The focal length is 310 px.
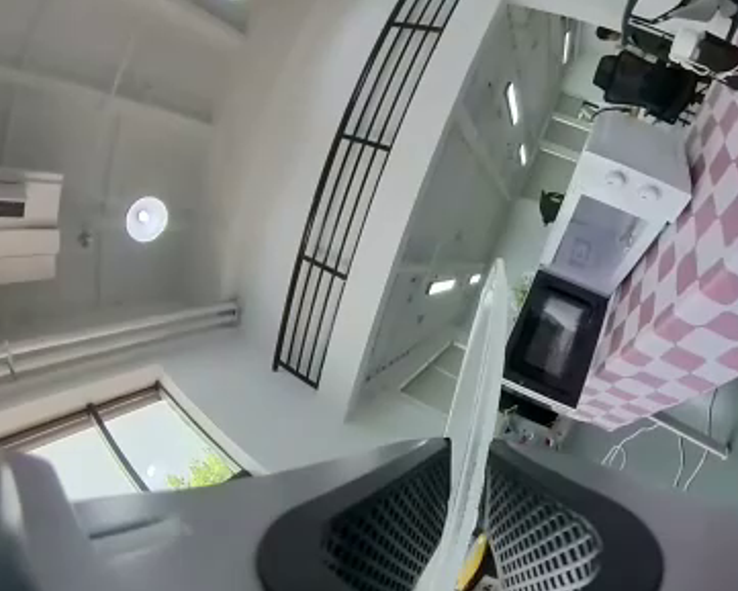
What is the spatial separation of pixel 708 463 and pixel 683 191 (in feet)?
4.090

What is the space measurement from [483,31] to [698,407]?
344.7cm

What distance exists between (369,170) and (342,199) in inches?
17.04

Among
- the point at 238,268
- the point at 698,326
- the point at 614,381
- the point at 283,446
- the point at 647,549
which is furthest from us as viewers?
the point at 238,268

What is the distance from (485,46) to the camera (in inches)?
92.73

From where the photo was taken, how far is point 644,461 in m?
1.182

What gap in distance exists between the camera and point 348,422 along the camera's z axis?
149.46 inches

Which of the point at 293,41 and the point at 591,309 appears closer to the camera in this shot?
the point at 591,309

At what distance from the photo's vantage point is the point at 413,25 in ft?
9.110

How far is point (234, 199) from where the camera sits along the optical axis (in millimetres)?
4079

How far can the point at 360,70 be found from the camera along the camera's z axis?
3.113 meters

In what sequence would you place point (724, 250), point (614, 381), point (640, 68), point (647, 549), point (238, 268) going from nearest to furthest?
point (647, 549), point (724, 250), point (614, 381), point (640, 68), point (238, 268)

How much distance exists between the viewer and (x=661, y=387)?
51.0 centimetres

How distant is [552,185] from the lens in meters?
4.432

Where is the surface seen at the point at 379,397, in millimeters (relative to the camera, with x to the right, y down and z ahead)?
(99, 1400, 4224)

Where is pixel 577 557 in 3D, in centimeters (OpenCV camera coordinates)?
(4.5, 6.6, 5.0)

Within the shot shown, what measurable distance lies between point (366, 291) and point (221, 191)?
8.333ft

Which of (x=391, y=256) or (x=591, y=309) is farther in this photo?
(x=391, y=256)

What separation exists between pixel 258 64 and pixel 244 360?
12.450ft

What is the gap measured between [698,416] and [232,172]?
5.102 meters

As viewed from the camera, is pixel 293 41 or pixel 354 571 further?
pixel 293 41

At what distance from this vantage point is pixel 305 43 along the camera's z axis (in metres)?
3.346

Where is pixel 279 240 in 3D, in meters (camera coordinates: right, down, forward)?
(-1.101, -0.658, 3.887)
